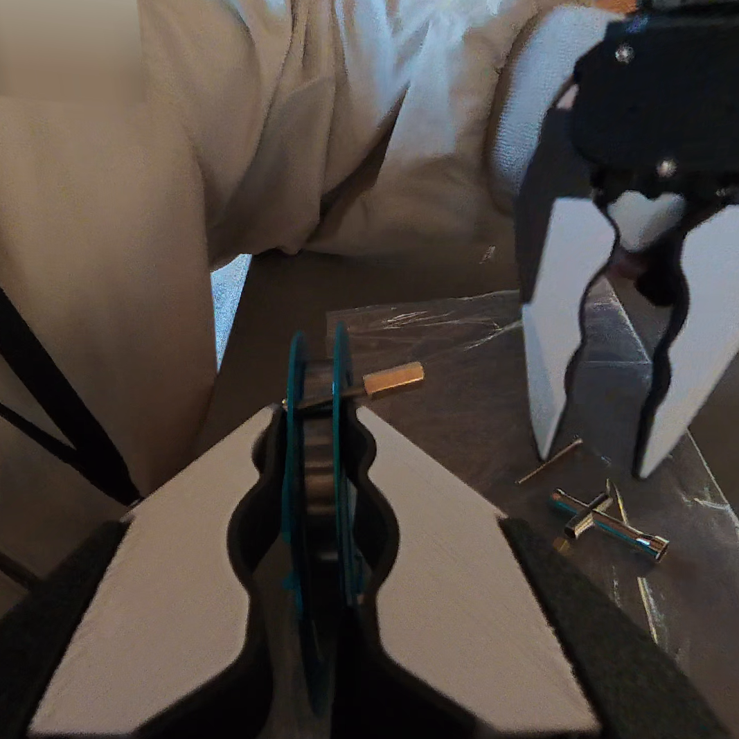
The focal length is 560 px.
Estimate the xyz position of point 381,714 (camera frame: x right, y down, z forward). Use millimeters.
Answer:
(2, 45, 66)

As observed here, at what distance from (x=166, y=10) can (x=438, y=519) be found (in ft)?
1.163

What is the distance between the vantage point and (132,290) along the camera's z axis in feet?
1.043

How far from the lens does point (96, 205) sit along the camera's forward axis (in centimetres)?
29.9

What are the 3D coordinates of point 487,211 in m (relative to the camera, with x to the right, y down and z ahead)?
(0.075, -0.098, 0.401)

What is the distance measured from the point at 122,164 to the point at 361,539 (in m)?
0.283

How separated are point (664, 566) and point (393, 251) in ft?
1.038

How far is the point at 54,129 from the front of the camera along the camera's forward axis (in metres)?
0.283

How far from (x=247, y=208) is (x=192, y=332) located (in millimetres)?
112

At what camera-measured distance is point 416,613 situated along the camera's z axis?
73 millimetres

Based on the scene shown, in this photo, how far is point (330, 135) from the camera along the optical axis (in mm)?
409

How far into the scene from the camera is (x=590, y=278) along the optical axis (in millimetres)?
235

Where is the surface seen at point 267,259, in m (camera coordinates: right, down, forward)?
(-0.093, -0.091, 0.511)

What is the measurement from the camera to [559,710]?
0.061m

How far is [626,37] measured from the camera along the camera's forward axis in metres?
0.234

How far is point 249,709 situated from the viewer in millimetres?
66
